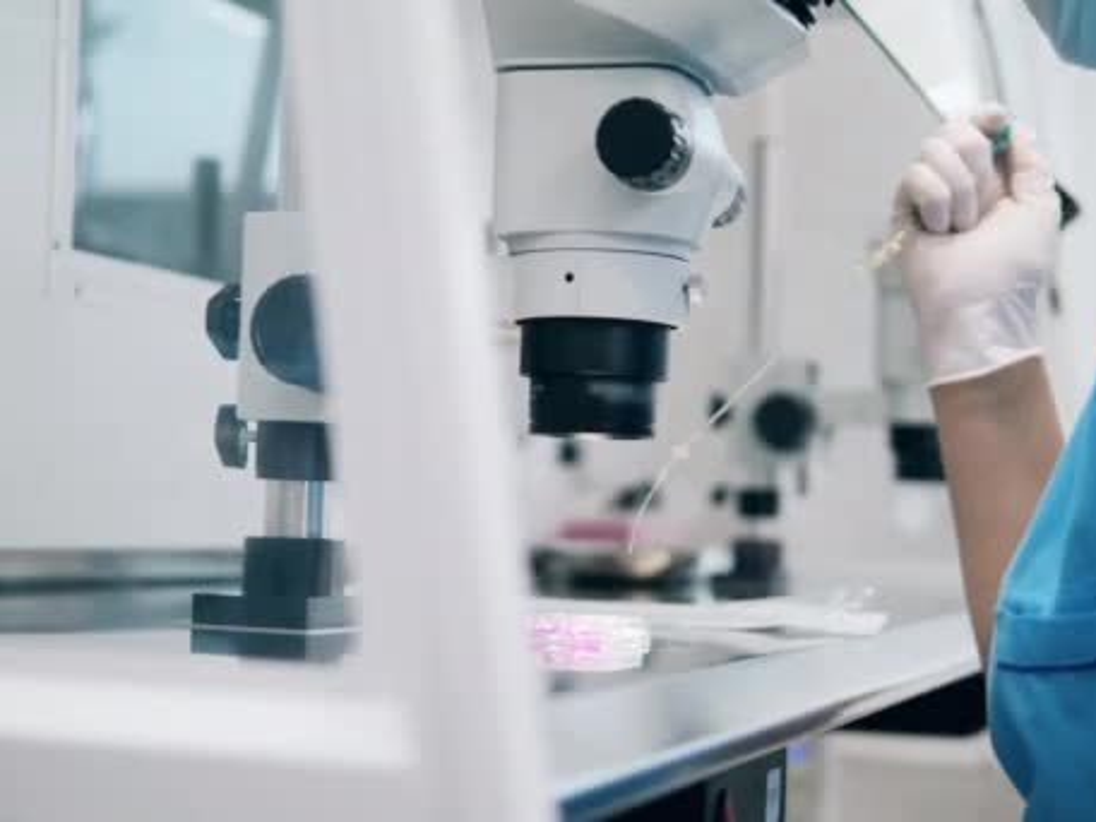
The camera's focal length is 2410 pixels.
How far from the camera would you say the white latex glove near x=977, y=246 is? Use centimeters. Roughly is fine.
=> Around 119 cm.
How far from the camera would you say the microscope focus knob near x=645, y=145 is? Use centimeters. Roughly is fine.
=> Around 101 cm.
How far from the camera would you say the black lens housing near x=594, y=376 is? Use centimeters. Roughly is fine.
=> Around 103 cm.
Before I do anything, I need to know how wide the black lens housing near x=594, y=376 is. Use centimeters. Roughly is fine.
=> About 6 cm, judging by the image.
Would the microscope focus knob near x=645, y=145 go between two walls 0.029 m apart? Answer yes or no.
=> No
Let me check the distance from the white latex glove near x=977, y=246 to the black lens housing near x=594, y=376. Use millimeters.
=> Close to 259 mm.
